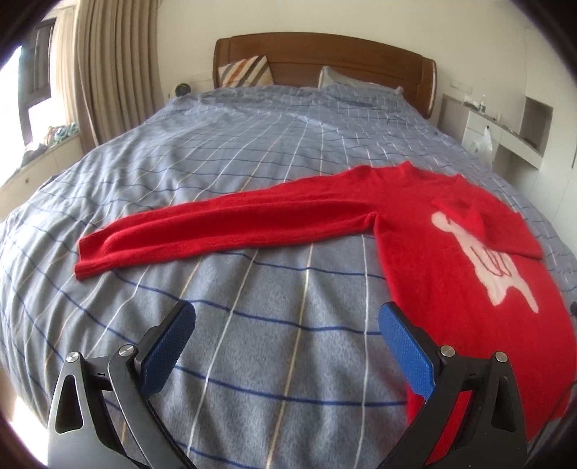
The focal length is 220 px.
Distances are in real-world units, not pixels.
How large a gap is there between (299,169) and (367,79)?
5.046 ft

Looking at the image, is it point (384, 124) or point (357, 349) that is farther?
point (384, 124)

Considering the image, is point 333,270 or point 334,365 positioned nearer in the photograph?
point 334,365

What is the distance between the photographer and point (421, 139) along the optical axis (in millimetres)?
631

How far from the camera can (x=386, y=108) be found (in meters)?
1.03

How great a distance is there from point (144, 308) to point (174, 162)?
27.8cm

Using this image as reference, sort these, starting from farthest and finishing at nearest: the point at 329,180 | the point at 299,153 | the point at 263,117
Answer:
the point at 263,117 > the point at 299,153 > the point at 329,180

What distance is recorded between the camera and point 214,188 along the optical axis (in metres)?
0.27

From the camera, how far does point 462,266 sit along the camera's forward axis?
0.17 meters

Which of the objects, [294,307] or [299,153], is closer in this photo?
[294,307]

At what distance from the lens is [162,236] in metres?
0.19

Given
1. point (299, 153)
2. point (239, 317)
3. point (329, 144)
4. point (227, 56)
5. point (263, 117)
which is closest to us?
point (239, 317)

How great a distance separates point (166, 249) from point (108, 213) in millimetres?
150

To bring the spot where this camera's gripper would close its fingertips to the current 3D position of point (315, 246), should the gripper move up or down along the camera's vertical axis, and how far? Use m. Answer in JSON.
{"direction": "up", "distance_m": 0.028}

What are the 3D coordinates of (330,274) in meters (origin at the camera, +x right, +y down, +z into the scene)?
(0.036, 0.028, 0.172)

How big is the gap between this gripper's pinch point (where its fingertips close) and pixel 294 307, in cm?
2.3

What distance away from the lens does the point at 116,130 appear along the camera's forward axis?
126.8 centimetres

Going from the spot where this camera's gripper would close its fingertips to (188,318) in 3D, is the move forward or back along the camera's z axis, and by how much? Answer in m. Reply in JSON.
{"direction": "back", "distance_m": 0.039}

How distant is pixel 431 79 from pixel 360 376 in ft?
6.62

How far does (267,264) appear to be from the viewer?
18.0 cm

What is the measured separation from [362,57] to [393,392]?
1.86m

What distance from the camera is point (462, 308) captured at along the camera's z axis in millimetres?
131

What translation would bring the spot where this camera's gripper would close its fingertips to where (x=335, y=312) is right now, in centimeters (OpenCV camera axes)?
(3.5, 1.6, 1.4)

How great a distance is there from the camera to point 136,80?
127.0 cm

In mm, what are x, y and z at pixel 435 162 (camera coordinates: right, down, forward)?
(354, -181, 416)

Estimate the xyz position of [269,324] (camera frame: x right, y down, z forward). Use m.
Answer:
(-0.010, 0.056, 0.138)

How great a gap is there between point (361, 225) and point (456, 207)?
0.18m
